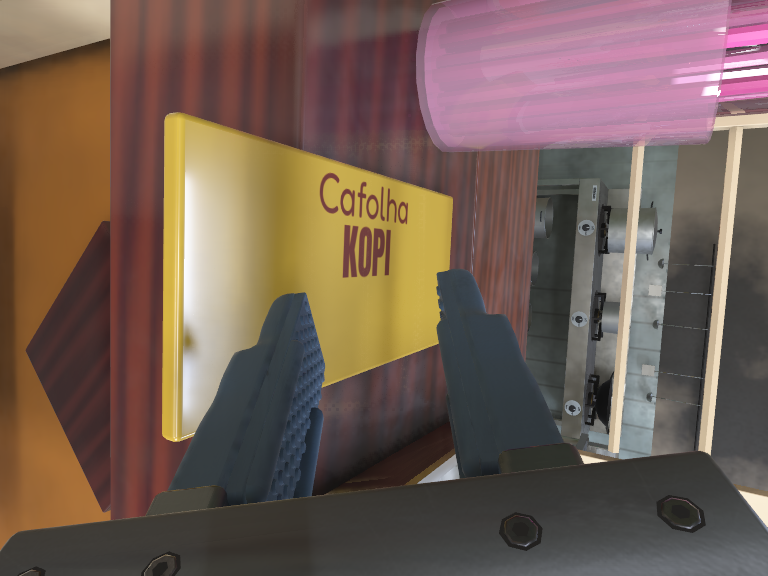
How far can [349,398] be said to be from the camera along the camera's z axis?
25.1 centimetres

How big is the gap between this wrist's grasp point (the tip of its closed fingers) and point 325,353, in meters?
0.069

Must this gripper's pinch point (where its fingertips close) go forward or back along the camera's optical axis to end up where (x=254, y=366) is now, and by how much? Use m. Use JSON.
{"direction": "back", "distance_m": 0.039}

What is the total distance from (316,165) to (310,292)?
0.052 m

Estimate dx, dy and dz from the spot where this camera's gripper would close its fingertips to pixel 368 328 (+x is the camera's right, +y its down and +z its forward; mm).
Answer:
(-6, 10, 93)

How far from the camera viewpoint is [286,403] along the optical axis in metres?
0.104

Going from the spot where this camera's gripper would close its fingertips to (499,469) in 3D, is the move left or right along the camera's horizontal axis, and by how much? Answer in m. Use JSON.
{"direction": "right", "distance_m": 0.020}

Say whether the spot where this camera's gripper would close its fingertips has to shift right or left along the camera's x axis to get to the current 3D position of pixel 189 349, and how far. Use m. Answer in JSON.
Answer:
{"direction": "left", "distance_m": 0.058}

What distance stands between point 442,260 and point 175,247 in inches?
8.06

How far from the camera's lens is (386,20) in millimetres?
254

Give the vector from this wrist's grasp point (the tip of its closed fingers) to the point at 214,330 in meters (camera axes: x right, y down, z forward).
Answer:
(-0.053, 0.004, 0.007)

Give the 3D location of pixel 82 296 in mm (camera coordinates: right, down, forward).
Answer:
(-392, 11, 640)

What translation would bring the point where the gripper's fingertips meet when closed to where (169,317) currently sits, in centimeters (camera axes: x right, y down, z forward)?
(-6.3, -0.1, -0.5)

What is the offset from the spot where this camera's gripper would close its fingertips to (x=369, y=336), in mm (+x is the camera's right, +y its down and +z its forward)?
(-6, 14, 95)

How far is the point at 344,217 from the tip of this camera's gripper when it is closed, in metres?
0.081

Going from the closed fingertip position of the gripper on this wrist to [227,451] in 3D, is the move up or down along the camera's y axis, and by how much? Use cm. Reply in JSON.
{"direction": "down", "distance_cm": 2.0}

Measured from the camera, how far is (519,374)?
96mm

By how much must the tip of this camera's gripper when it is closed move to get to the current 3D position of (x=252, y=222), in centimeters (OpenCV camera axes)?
(-4.4, -3.3, 1.8)

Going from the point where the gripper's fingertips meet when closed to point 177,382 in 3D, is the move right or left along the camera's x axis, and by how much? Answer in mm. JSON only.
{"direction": "left", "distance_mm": 61}
